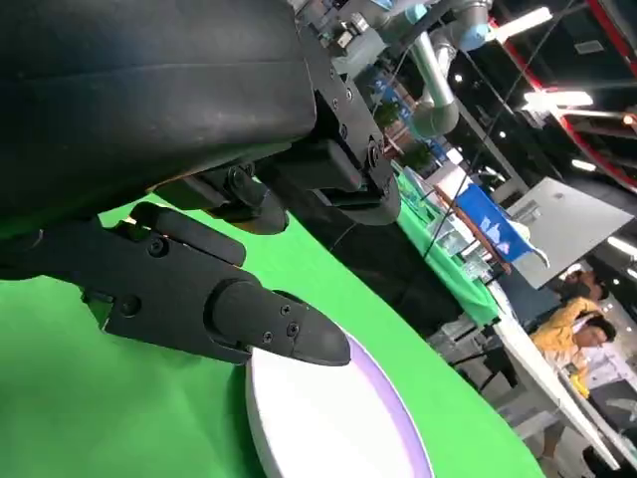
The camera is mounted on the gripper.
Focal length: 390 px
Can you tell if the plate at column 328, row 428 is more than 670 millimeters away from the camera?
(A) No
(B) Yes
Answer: (A)
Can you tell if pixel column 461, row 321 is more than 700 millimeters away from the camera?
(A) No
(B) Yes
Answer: (B)
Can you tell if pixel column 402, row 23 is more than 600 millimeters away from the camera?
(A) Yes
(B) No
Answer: (A)
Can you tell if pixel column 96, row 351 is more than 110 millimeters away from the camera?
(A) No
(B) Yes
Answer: (B)
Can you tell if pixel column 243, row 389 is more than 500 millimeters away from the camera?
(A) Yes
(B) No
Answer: (B)
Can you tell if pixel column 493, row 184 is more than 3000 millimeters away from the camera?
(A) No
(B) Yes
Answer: (B)
